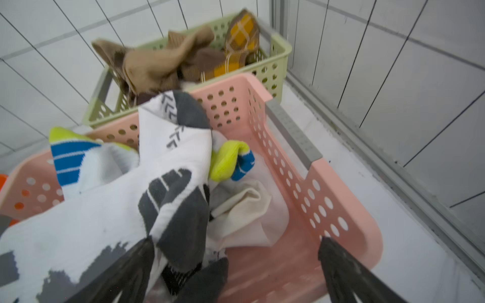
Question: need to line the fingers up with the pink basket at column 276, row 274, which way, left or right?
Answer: From the hand's current position, the pink basket at column 276, row 274 is to the right.

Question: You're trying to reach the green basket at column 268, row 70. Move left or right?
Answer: To bring the tool in line with the green basket at column 268, row 70, nudge it right.

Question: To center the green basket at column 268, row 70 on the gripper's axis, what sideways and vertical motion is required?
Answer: The alignment correction needed for the green basket at column 268, row 70 in the gripper's own frame is 4.3 centimeters right and 7.7 centimeters up.

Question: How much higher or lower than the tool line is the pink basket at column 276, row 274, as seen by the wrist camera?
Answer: To line the gripper up with the pink basket at column 276, row 274 in its own frame, it must move 7.9 centimeters down.

